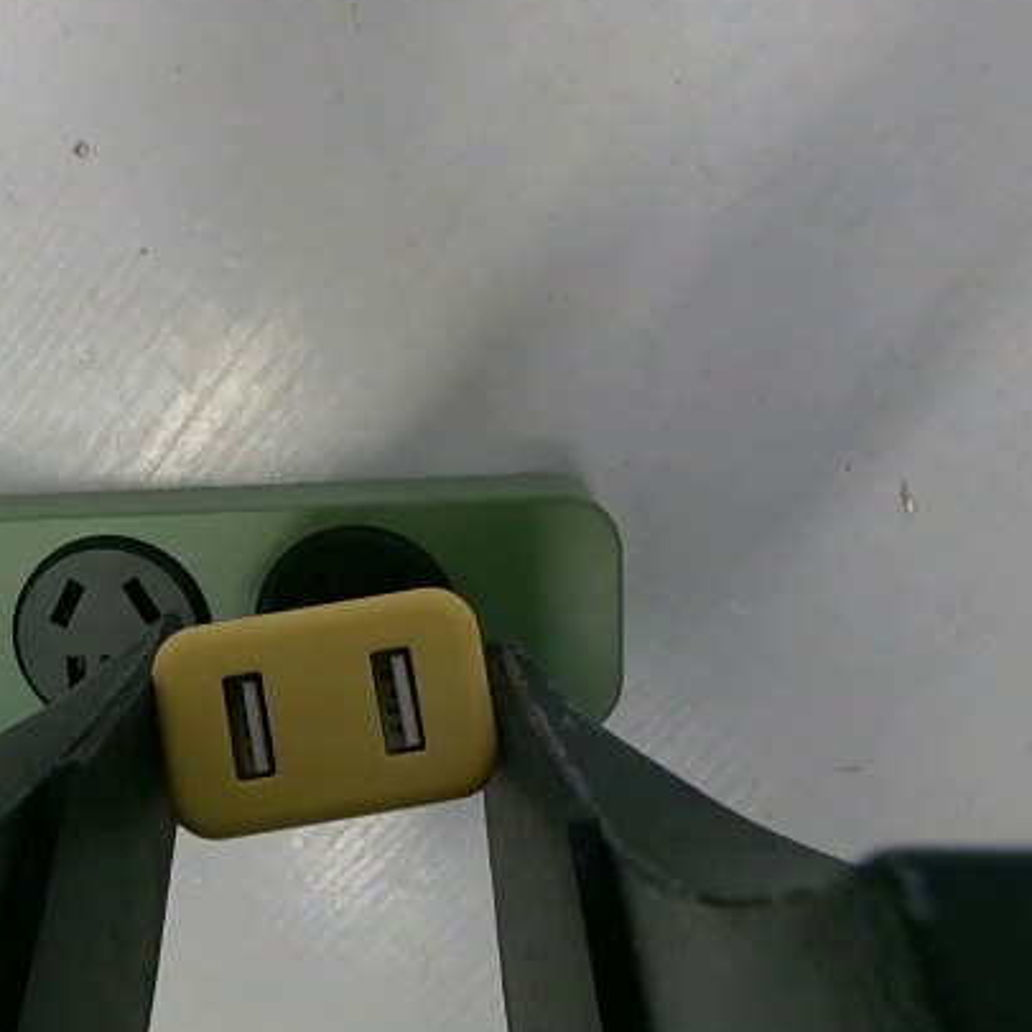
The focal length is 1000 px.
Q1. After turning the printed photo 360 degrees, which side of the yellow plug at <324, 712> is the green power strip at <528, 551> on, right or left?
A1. right

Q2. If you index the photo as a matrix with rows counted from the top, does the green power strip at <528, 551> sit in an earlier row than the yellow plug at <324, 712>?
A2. yes

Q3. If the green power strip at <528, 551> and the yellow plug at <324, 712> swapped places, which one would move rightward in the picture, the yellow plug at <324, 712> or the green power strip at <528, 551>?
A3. the yellow plug

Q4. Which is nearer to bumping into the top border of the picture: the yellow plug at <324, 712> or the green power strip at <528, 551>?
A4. the green power strip

